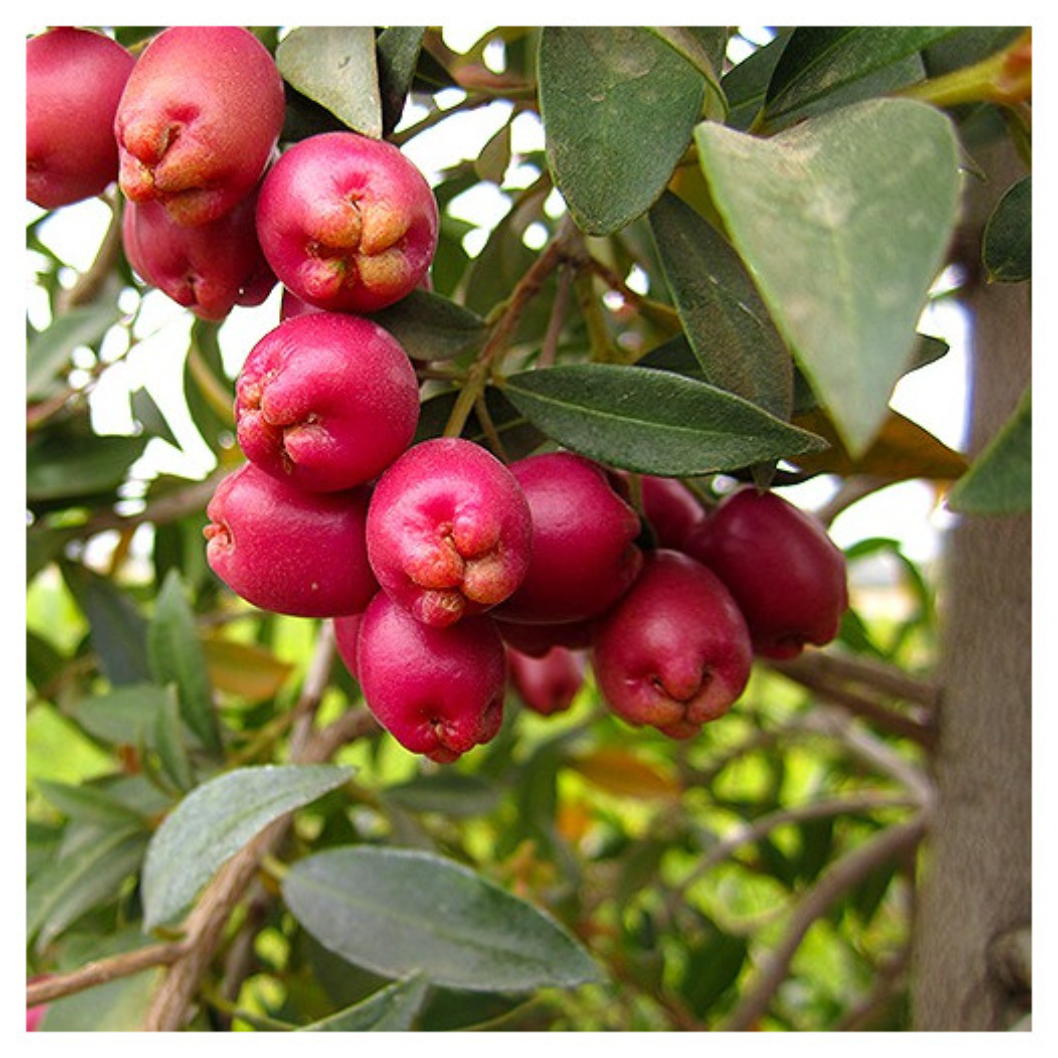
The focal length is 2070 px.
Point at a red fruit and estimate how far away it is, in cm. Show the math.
Location: (200, 121)
Opposite edges: (169, 214), (230, 27)
Span in the image = √((230 − 169)² + (214 − 27)²) = 197 px
Real span ≈ 2.3 cm
Depth = focal length × real span / span in the image = 2070 × 2.3 / 197 = 24.2 cm
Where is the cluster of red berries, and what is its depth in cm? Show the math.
Location: (353, 407)
Opposite edges: (33, 45), (696, 727)
Span in the image = √((696 − 33)² + (727 − 45)²) = 951 px
Real span ≈ 11.5 cm
Depth = focal length × real span / span in the image = 2070 × 11.5 / 951 = 25.0 cm
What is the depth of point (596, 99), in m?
0.243
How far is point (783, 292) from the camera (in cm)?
20.0
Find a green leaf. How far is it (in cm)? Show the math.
Location: (841, 240)
Opposite edges: (833, 111), (861, 449)
Span in the image = √((861 − 833)² + (449 − 111)²) = 339 px
Real span ≈ 3.4 cm
Depth = focal length × real span / span in the image = 2070 × 3.4 / 339 = 20.8 cm
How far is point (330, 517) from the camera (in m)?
0.250
